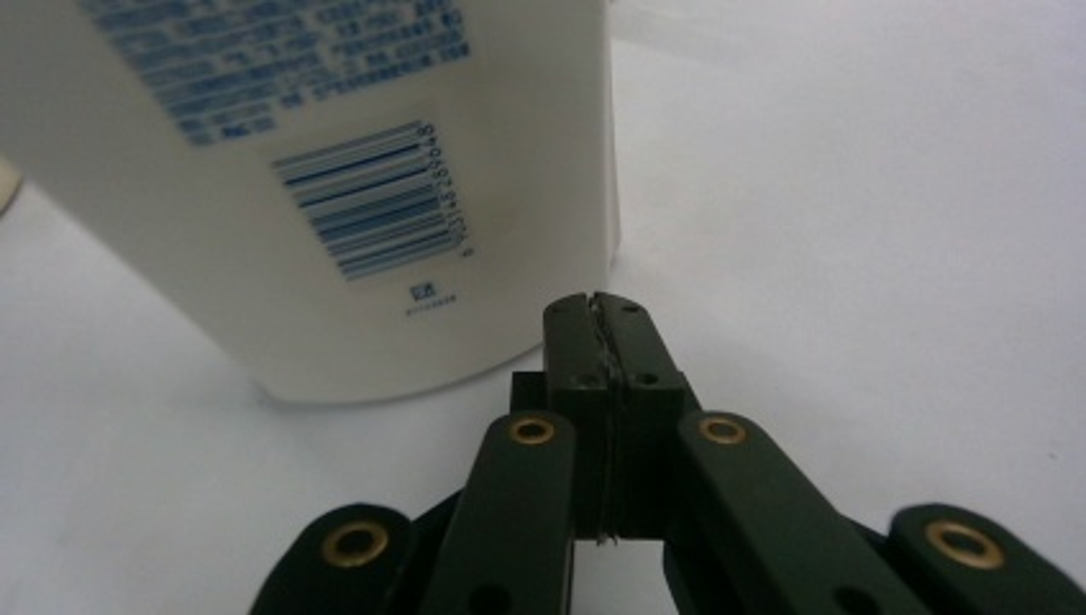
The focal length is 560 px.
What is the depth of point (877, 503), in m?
0.118
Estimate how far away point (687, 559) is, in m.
0.071
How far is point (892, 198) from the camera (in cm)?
15.6
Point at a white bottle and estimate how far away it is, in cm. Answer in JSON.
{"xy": [334, 160], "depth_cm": 7.9}
